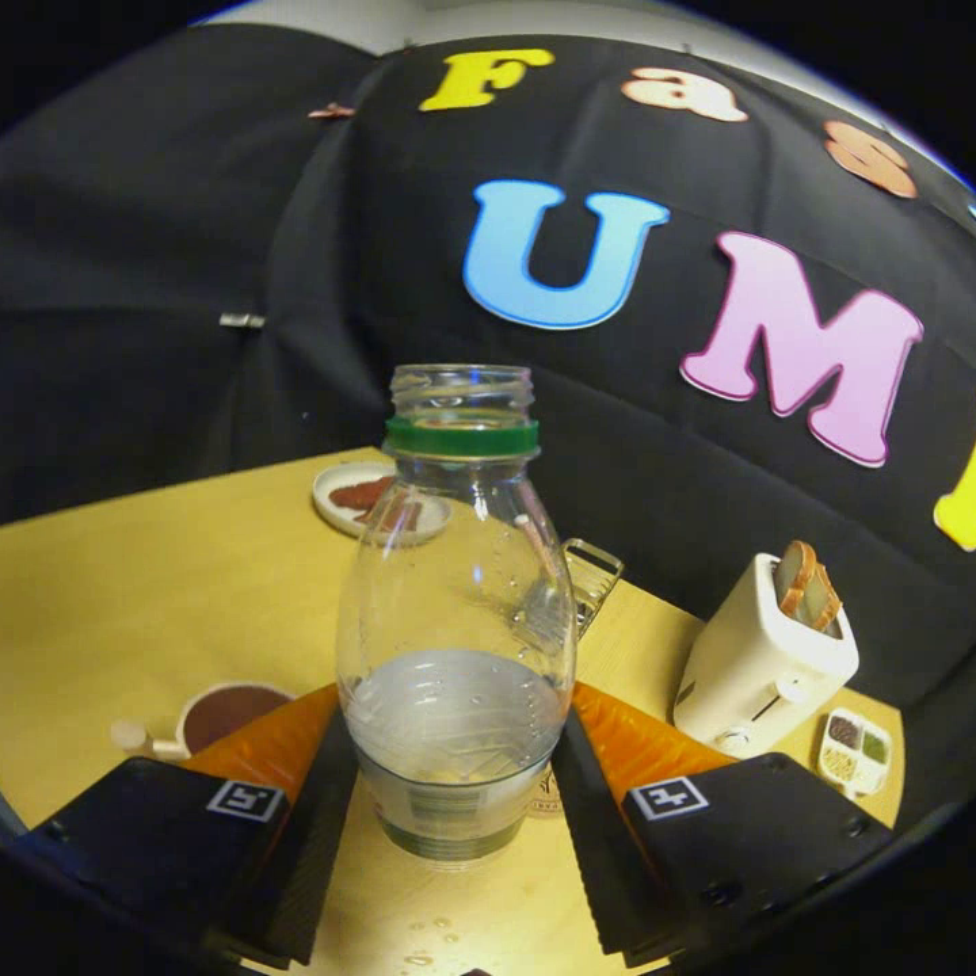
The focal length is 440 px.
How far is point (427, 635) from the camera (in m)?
0.090
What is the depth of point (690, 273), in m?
0.468
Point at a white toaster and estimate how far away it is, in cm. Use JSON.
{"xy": [769, 666], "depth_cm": 25.4}
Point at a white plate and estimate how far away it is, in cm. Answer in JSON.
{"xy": [342, 476], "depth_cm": 65.4}
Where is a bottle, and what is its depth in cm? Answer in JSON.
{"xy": [456, 607], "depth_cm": 9.0}
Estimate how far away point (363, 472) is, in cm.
68.0
